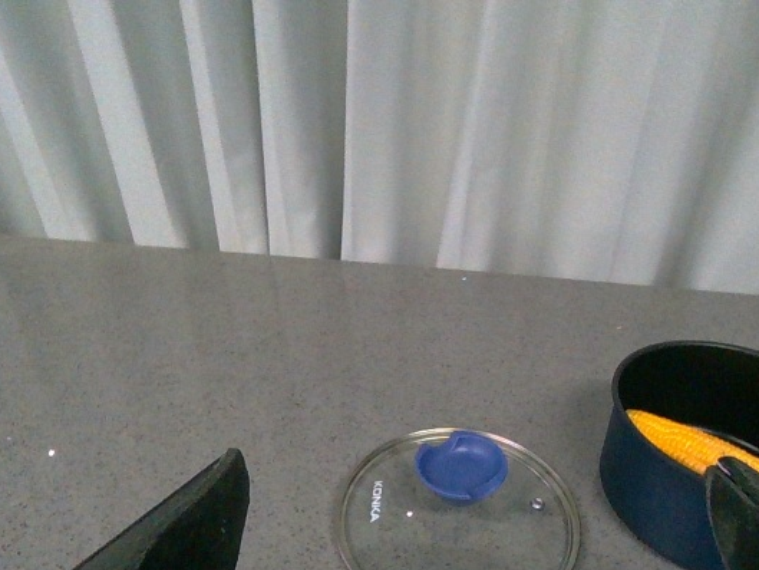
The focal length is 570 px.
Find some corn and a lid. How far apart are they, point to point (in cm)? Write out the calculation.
Corn: pixel (686, 444), depth: about 38.2 cm
Lid: pixel (459, 524), depth: about 39.6 cm
Gap in the image plane: about 16.2 cm
Depth gap = 39.6 - 38.2 = 1.4 cm
Straight-line distance = sqrt(gap in the image plane^2 + depth gap^2) = sqrt(16.2^2 + 1.4^2) = 16.3 cm
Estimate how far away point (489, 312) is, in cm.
66.2
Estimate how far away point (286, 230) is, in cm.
74.1
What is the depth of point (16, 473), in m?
0.44
